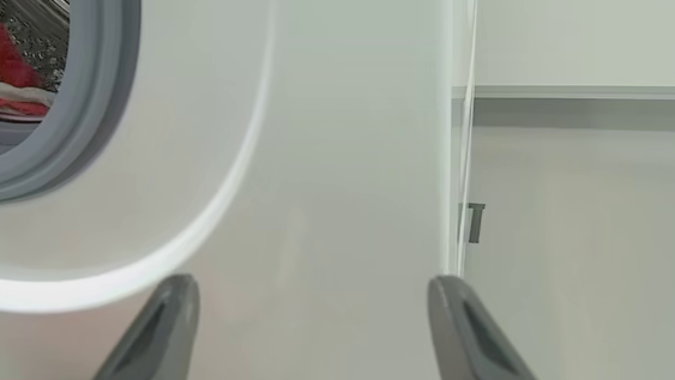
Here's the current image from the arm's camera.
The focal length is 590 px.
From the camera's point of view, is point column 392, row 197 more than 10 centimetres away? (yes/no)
Yes
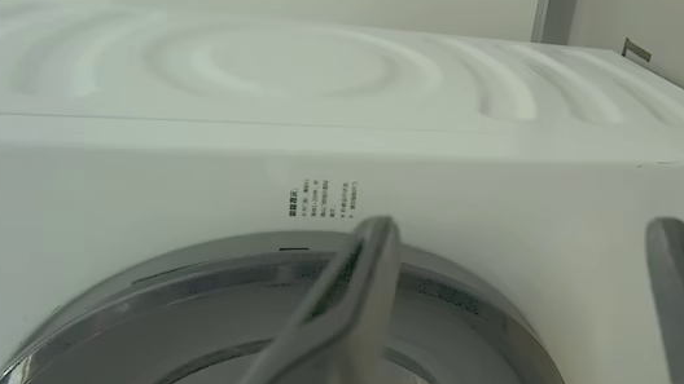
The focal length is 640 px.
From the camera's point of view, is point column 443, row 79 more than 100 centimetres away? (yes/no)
No
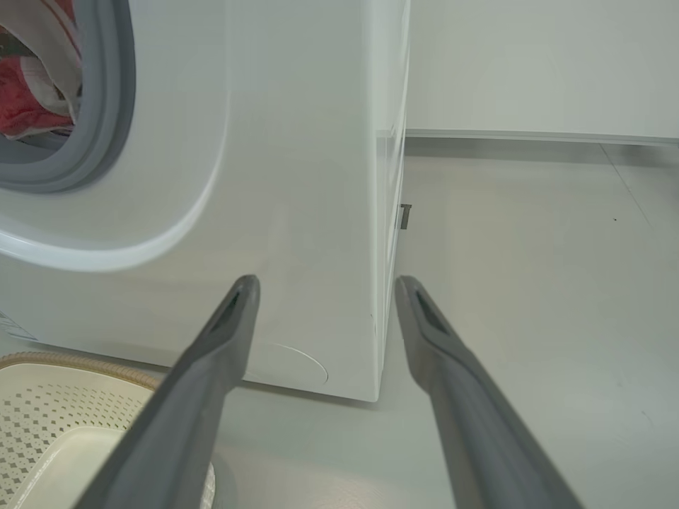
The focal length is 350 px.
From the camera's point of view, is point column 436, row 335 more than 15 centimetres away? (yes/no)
No
